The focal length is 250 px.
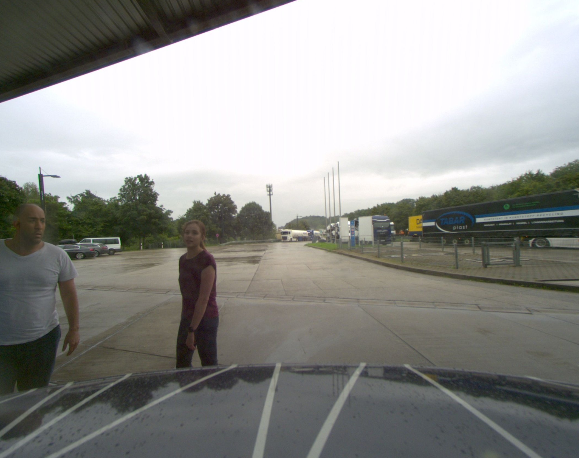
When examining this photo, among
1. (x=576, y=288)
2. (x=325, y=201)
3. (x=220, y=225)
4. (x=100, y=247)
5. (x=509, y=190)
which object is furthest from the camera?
(x=220, y=225)

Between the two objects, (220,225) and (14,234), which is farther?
(220,225)

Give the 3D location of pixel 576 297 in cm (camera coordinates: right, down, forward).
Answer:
(662, 160, 604)

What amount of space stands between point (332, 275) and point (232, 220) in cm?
5203

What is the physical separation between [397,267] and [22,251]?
1150 cm

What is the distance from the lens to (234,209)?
195 ft

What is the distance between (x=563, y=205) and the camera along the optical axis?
18.0 meters

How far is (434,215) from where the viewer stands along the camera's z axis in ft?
94.2

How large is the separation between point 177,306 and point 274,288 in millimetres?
6245

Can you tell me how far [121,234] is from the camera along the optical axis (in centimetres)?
4299

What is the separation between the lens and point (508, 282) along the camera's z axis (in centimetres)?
743

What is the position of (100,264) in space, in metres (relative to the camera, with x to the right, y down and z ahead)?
(-13.31, 2.52, 16.85)

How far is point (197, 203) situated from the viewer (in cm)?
5550

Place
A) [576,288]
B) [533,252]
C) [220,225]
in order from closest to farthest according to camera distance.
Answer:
[576,288] < [533,252] < [220,225]

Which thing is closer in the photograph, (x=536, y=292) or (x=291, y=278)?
(x=536, y=292)

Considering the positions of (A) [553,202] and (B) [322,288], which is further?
(A) [553,202]

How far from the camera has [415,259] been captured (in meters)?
12.8

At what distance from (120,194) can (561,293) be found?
167 feet

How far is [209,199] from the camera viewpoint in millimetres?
62558

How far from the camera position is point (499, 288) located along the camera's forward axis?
23.3 ft

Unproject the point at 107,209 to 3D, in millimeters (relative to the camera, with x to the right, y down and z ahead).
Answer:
(-31050, -3209, 41224)

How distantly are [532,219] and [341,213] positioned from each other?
1580 cm

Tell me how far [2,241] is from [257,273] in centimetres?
978
